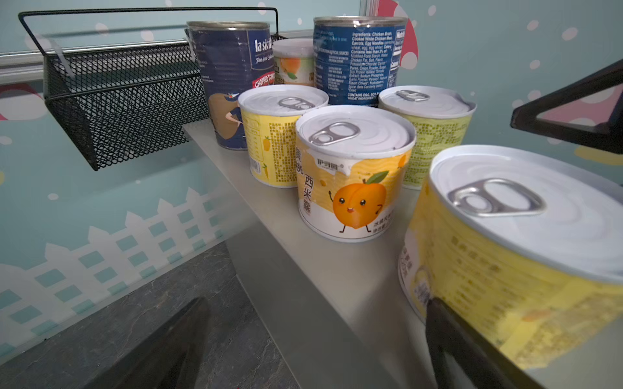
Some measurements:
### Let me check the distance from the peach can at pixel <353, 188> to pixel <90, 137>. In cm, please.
30.7 centimeters

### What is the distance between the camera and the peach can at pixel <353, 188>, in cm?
12.1 centimeters

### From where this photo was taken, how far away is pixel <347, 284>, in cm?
12.3 centimeters

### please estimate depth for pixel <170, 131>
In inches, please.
11.6 inches

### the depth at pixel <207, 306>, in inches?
3.9 inches

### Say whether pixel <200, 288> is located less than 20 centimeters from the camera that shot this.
no

